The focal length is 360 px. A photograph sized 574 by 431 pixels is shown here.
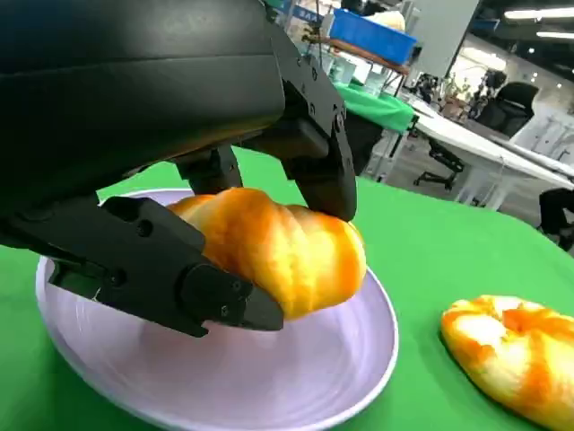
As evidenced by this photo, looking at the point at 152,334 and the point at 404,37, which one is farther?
the point at 404,37

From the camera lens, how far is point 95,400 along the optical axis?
0.465 ft

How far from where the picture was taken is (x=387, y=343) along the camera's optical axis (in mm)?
200

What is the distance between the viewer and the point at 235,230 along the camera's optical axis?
0.414 feet

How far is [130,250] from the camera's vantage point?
3.30 inches

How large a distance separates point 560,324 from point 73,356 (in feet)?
0.94

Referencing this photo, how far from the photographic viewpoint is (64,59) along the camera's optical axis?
0.174 ft

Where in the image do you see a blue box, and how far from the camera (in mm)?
[367, 35], 957 mm

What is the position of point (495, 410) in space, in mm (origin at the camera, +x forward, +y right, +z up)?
(209, 122, -117)

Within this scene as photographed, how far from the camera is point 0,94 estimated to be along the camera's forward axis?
48 mm

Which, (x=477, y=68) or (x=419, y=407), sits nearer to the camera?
(x=419, y=407)

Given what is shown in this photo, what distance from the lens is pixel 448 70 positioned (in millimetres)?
1199

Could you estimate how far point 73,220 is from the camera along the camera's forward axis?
2.88 inches

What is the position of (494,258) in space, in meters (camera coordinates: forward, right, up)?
(0.434, 0.251, -0.051)

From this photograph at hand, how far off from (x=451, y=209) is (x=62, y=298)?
54.6 centimetres

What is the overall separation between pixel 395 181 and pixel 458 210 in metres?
2.90

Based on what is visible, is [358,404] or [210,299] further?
[358,404]

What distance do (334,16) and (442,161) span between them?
3139 millimetres
